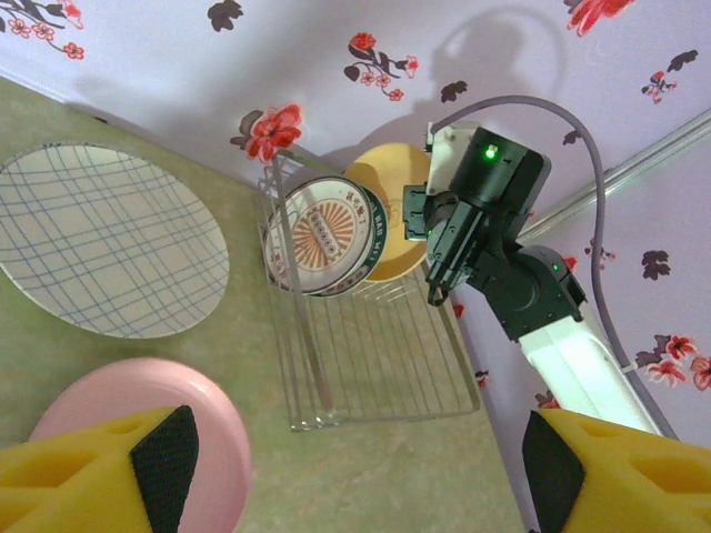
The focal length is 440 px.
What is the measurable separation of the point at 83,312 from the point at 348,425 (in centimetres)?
36.1

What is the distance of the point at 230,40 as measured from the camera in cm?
53.1

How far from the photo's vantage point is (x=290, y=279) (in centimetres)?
59.4

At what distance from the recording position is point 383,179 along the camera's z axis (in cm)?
63.5

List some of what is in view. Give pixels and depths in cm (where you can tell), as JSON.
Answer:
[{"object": "orange-yellow plate", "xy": [389, 183], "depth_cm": 63.0}, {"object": "sunburst-centred plate", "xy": [323, 233], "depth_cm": 61.8}, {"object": "wire dish rack", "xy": [378, 355]}]

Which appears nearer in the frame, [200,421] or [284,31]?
[200,421]

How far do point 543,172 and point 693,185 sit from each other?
61.6 cm

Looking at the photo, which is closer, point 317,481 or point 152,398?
point 152,398

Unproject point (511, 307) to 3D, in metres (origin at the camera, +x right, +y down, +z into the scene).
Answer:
(0.127, 0.033, 0.356)

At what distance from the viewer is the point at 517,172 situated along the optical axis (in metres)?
0.36

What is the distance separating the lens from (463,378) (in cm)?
87.0

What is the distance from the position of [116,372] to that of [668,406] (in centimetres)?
81.7

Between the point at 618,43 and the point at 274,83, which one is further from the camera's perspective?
the point at 618,43

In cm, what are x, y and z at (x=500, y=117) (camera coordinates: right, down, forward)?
(23.6, -24.2, 70.6)

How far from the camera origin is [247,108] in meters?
0.61

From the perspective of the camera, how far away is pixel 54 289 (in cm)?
41.4

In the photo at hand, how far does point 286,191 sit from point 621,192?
655 mm

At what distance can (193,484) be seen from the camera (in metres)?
0.42
